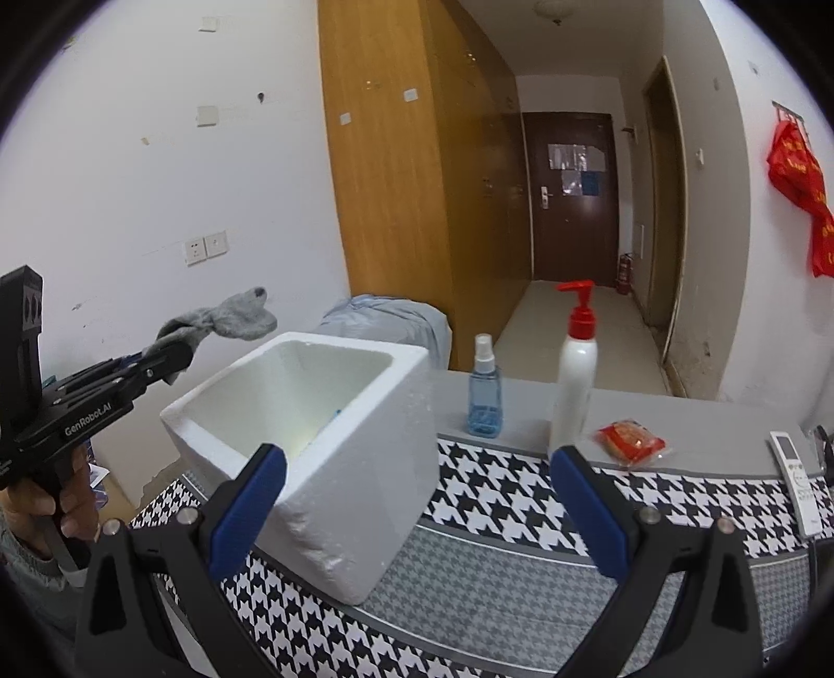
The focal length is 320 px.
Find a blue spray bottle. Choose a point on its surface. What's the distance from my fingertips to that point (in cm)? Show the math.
Where the fingertips would meet: at (420, 443), depth ≈ 12.9 cm
Blue spray bottle: at (485, 391), depth ≈ 35.9 cm
Ahead = object depth - fingertip depth = 35.9 - 12.9 = 23.0 cm
Right of the fingertips ≈ 7.7 cm
Down from the fingertips ≈ 0.6 cm
Distance = sqrt(ahead^2 + right^2 + down^2) = sqrt(23.0^2 + 7.7^2 + 0.6^2) = 24.3 cm
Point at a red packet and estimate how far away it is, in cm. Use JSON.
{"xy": [631, 441], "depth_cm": 29.7}
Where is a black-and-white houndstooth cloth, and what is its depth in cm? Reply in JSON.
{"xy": [501, 501], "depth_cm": 29.3}
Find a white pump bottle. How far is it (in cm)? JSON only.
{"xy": [576, 376], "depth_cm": 26.9}
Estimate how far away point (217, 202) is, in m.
0.906
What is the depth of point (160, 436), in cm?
82.1
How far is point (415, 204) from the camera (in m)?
1.292
